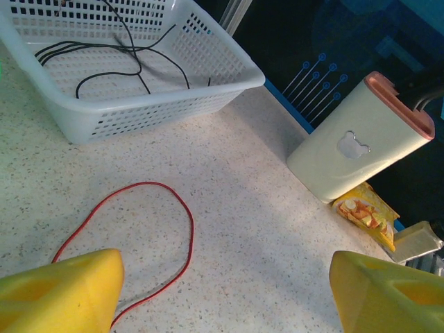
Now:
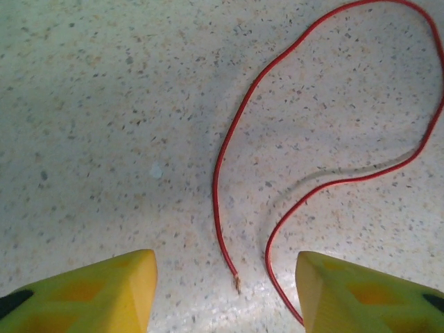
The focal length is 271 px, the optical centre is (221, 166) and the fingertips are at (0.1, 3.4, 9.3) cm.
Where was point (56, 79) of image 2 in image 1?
out of view
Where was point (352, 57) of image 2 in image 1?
[127, 220]
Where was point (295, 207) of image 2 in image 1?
out of view
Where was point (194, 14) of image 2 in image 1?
out of view
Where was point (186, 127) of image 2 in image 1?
out of view
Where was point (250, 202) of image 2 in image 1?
out of view
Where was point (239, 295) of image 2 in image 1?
out of view
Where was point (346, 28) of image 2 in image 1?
[119, 205]
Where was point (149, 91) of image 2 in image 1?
out of view
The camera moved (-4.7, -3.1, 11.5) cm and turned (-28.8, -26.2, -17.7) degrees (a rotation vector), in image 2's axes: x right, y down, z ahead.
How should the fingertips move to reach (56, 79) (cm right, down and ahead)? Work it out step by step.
Same point in image 1: out of view, so can't triangulate
Depth ≈ 15.8 cm
Right of the camera ≈ -9.8 cm
Down from the camera ≈ -5.1 cm
Offset = (right, down, depth) - fingertips = (-9.8, -5.1, 15.8) - (0.1, 3.4, 9.3) = (-9.9, -8.5, 6.5) cm
Between the fingers? no
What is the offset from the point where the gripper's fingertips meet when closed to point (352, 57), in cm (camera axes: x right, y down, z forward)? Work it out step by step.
Same point in image 1: (127, 220)
Lens distortion: small
With the camera's turn undone = (127, 220) rotated by (28.8, 26.2, 17.7) degrees = (264, 69)
Shift in x = 264 - 352 = -88 px
Pixels from centre = 264 - 221 = 43 px
Depth = (focal length · move right - pixels from centre · move ahead) / shift = (271 · (-4.7) - 43 · 11.5) / (-88) = (-1273.7 - 494.5) / (-88) = -1768.2 / (-88) = 20.1 cm
Right of the camera = (x - centre x) · depth / focal length = (352 - 221) · 20.1 / 271 = 9.7 cm
Down from the camera = (y - centre y) · depth / focal length = (57 - 166) · 20.1 / 271 = -8.1 cm
Offset = (right, down, depth) - fingertips = (9.7, -8.1, 20.1) - (0.1, 3.4, 9.3) = (9.6, -11.5, 10.8) cm
Between the fingers? no
